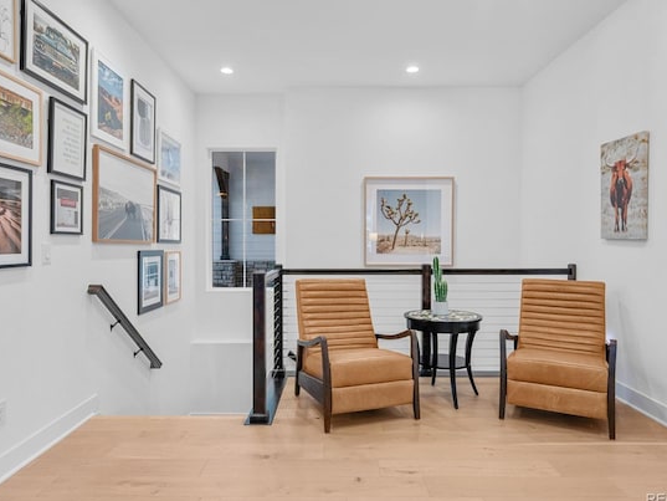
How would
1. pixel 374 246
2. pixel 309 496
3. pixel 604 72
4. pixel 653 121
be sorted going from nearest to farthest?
pixel 309 496 < pixel 653 121 < pixel 604 72 < pixel 374 246

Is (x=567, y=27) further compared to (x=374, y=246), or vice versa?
(x=374, y=246)

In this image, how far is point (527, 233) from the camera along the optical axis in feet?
17.1

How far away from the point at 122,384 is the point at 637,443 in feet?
11.4

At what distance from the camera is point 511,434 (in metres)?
2.98

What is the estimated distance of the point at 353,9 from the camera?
353 centimetres

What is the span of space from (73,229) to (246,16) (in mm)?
2032

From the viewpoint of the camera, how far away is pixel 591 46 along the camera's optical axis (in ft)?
12.9

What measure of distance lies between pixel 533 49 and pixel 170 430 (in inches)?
168

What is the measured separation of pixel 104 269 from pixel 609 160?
150 inches

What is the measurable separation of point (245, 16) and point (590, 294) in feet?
10.8

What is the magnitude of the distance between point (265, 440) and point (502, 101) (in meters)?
4.40

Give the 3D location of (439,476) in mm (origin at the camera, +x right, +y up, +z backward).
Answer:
(530, -1135, -2425)

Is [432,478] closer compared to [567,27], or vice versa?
[432,478]

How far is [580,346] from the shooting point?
3.39 metres

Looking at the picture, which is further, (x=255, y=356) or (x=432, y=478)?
(x=255, y=356)

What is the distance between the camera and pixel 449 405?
11.5 ft

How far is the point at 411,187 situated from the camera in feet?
17.6

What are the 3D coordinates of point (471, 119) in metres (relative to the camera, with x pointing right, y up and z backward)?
(1.54, 1.46, -5.36)

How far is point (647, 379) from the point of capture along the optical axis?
3.29 metres

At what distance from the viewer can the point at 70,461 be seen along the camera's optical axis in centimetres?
257

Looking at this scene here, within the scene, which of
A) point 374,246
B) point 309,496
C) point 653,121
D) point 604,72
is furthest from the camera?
point 374,246

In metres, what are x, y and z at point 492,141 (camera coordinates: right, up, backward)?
(1.78, 1.23, -5.37)
